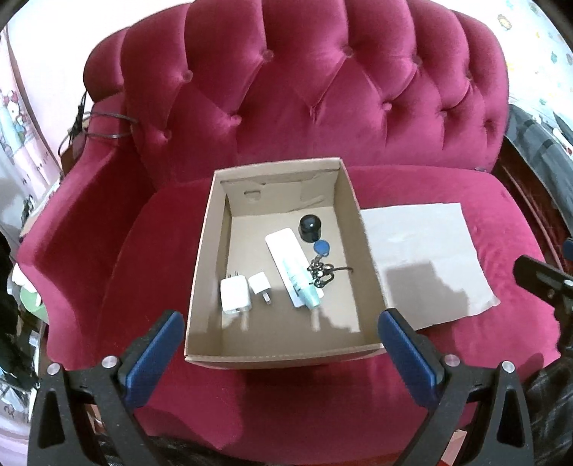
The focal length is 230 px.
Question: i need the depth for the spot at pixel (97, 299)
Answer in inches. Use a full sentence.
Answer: Relative to the camera, the spot at pixel (97, 299) sits at a depth of 13.6 inches.

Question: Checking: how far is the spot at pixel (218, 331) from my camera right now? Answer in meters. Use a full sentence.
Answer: The spot at pixel (218, 331) lies at roughly 0.304 meters from the camera.

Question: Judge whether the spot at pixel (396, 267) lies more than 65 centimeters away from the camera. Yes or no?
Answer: No.

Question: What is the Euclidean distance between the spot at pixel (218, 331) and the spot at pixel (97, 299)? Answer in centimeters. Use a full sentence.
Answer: A string stretched from the spot at pixel (218, 331) to the spot at pixel (97, 299) would measure 28.9 centimeters.

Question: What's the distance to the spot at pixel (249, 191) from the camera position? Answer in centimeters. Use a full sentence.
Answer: The camera sees the spot at pixel (249, 191) at a depth of 40.9 centimeters.

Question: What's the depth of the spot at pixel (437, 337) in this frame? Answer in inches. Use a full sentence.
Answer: Seen from the camera, the spot at pixel (437, 337) lies at a depth of 10.9 inches.

